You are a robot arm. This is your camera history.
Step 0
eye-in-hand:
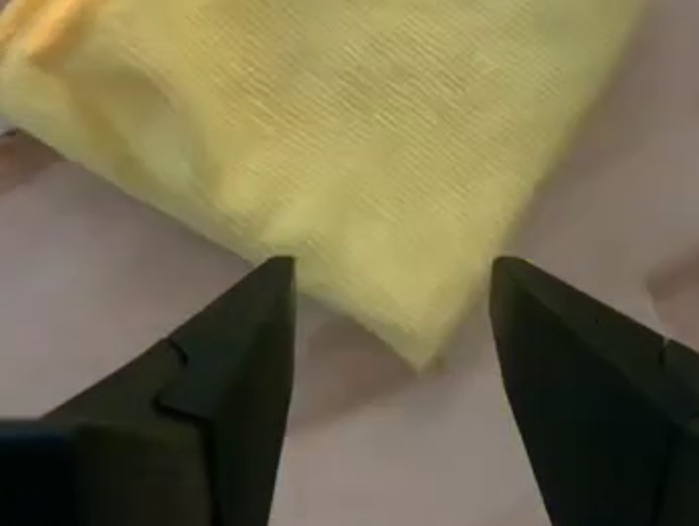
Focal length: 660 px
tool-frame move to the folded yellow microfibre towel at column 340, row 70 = left: 11 millimetres; up: 23 millimetres; forward: 72 millimetres
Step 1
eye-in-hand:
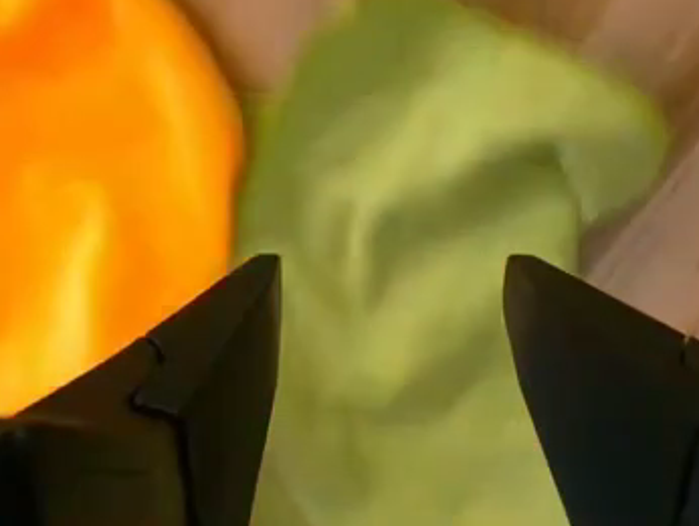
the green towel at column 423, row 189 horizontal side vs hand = right
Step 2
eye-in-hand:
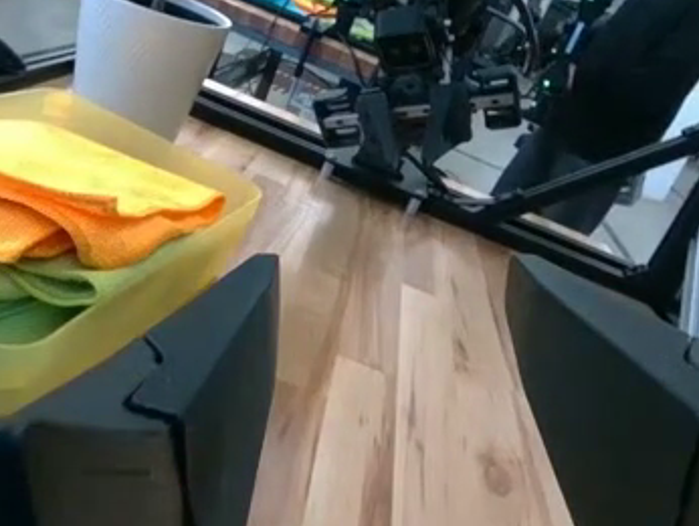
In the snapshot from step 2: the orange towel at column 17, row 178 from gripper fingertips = 236 millimetres
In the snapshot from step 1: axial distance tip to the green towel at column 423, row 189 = 103 millimetres
